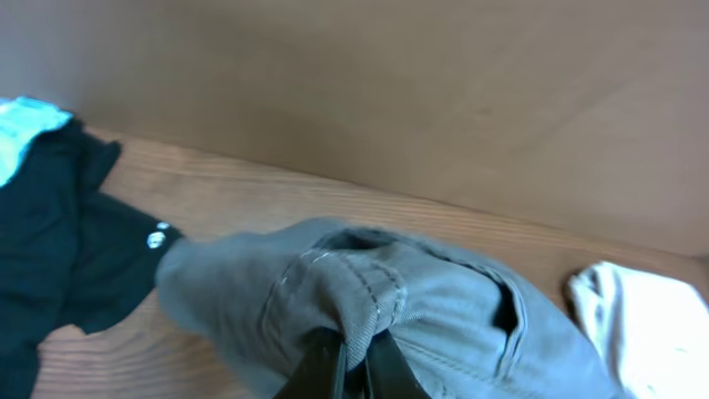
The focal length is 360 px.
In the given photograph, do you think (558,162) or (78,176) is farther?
(558,162)

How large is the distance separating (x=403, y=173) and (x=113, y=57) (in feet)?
1.264

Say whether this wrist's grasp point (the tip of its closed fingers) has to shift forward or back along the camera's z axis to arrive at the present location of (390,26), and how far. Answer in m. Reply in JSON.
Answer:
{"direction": "forward", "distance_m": 0.214}

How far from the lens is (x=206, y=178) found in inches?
20.29

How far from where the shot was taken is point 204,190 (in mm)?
507

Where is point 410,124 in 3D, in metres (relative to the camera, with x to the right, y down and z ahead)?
(0.066, -0.092, 0.437)

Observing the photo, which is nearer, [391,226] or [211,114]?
[211,114]

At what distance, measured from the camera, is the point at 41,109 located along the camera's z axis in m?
0.437

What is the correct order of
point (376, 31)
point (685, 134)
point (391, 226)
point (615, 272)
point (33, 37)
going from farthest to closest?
point (615, 272)
point (391, 226)
point (685, 134)
point (33, 37)
point (376, 31)

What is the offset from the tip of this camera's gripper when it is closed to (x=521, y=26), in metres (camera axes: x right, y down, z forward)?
(0.140, -0.181, 0.206)

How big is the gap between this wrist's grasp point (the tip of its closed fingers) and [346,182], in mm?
501

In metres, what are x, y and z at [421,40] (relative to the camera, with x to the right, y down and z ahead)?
(0.059, -0.143, 0.322)

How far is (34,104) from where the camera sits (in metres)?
0.436

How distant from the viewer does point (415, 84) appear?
0.374m

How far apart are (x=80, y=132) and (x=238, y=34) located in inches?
11.23

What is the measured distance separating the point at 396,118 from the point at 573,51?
186 millimetres

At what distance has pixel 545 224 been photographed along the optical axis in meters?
0.701

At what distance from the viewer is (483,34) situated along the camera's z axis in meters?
0.312

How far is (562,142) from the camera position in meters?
0.452

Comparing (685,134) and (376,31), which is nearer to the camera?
(376,31)

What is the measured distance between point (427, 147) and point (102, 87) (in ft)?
1.299

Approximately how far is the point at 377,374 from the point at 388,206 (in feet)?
1.783

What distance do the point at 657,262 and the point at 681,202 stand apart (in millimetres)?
274

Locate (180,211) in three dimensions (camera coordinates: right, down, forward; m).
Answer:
(-0.238, 0.015, 0.484)

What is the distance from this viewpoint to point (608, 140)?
1.451ft

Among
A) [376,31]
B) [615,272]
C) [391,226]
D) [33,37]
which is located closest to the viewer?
[376,31]

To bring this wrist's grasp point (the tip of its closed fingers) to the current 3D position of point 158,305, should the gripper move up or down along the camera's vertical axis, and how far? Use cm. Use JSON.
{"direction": "down", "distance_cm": 9.2}
